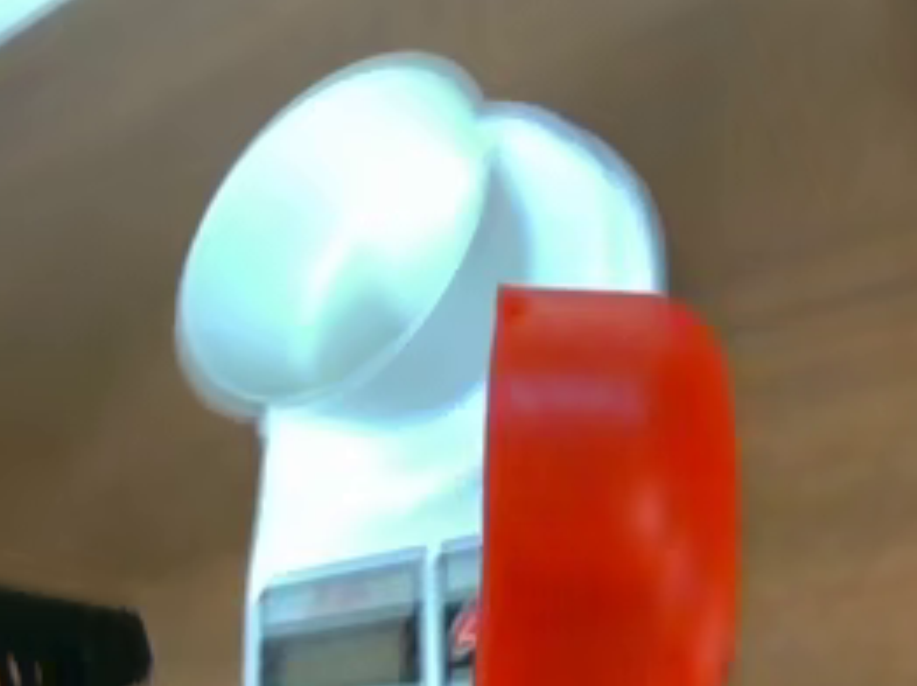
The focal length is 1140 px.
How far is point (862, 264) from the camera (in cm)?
34.0
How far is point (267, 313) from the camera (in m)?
0.390
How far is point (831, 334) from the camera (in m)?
0.336
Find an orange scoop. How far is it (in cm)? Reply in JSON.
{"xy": [607, 516], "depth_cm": 9.3}
